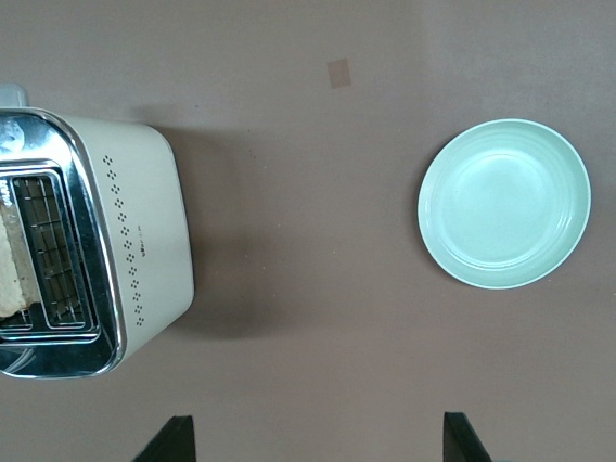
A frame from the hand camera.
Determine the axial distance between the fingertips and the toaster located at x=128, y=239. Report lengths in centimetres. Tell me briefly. 24.6 centimeters.
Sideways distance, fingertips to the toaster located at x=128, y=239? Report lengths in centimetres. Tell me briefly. Maybe 20.3 centimeters to the left.
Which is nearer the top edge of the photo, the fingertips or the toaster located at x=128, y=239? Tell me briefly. The toaster located at x=128, y=239 is nearer the top of the photo than the fingertips.
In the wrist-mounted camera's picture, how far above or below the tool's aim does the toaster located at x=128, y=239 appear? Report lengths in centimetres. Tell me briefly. Approximately 6.6 centimeters up.
